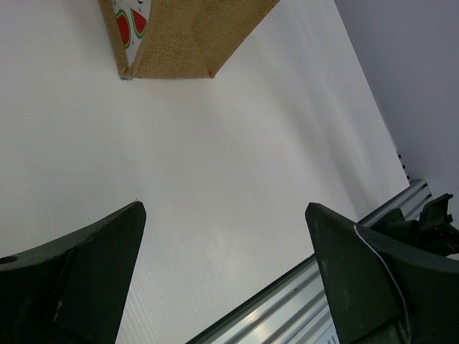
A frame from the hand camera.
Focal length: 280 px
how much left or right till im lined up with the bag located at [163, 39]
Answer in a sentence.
The side-to-side move that centers the gripper on the bag is 7.1 centimetres to the left.
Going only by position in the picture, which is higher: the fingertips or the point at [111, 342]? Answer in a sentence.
The fingertips are higher in the picture.
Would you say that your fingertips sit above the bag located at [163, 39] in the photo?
No.
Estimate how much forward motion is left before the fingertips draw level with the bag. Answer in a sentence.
The approach-axis offset between the TCP and the bag is 21.9 centimetres.
